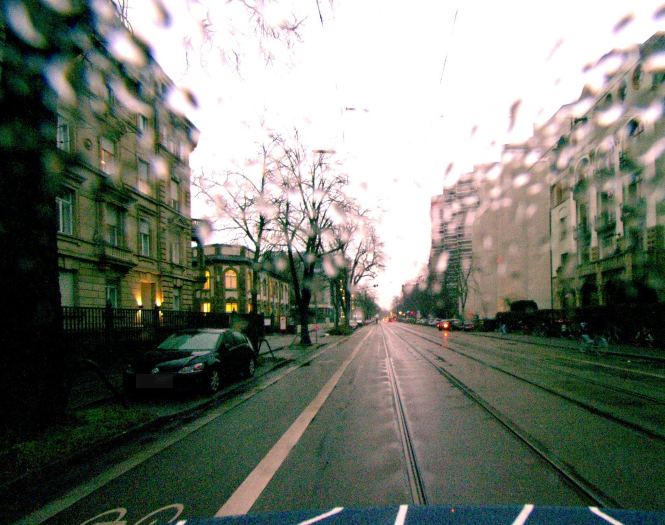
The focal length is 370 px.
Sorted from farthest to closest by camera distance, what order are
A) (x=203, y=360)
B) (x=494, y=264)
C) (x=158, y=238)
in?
1. (x=494, y=264)
2. (x=158, y=238)
3. (x=203, y=360)

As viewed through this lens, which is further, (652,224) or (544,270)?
(544,270)

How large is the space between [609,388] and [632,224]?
21.3m

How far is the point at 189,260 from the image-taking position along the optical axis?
31.0 meters

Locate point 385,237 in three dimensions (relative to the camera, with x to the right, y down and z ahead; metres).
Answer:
(7.32, -3.17, 48.82)

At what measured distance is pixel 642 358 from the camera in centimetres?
1065

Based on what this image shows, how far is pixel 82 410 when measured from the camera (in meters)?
7.77

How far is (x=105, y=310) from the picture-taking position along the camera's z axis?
43.9 feet

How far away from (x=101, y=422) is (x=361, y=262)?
1726 inches

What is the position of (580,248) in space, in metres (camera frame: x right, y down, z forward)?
(20.99, -1.36, 28.41)

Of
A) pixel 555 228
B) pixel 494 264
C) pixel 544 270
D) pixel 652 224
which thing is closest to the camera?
pixel 652 224

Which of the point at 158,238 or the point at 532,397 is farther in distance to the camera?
the point at 158,238

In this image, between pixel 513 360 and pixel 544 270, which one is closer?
pixel 513 360

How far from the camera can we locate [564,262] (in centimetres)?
3219

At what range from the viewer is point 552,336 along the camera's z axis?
73.7 feet

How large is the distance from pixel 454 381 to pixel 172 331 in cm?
1259

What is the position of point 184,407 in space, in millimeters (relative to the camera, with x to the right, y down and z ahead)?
(-2964, 3028, 8009)

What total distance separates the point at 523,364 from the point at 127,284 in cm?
2220

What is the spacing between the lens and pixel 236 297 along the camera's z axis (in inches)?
1667

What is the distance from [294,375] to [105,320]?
6.34 metres

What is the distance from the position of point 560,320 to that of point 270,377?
20.5 m

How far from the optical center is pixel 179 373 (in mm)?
8117

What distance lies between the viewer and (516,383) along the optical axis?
7.90 metres
